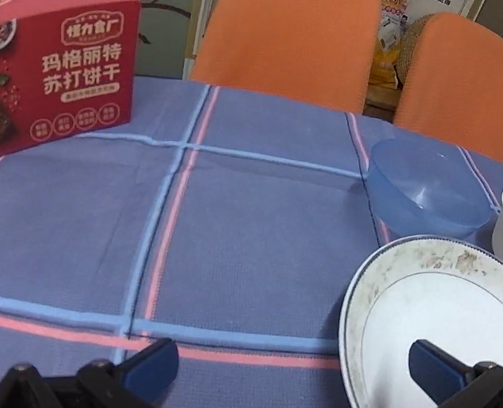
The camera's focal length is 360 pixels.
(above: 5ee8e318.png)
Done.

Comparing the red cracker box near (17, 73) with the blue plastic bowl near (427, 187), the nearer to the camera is the red cracker box.
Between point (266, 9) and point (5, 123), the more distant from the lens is point (266, 9).
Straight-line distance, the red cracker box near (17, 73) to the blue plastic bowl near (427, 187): 13 inches.
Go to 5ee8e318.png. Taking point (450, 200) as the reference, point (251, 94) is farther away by 4 inches.
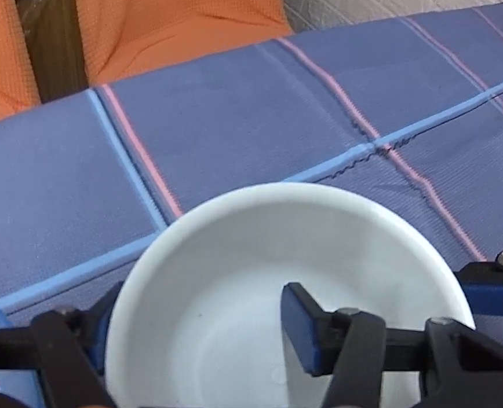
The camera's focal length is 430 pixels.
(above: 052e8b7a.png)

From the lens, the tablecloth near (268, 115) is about 11 inches away.
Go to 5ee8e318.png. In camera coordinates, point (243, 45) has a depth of 28 inches.
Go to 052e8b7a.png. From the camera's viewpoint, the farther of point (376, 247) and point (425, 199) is point (425, 199).
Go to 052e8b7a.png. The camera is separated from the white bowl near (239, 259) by 6 inches.
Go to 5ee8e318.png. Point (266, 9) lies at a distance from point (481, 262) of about 26 inches.
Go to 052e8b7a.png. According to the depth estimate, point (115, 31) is 24 inches from the camera.
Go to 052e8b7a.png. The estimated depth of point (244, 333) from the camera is 6 inches.
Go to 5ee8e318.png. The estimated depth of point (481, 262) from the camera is 8 inches.
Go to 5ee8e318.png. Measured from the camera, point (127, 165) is 10 inches away.
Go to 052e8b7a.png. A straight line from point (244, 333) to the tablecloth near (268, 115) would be 6 inches long.
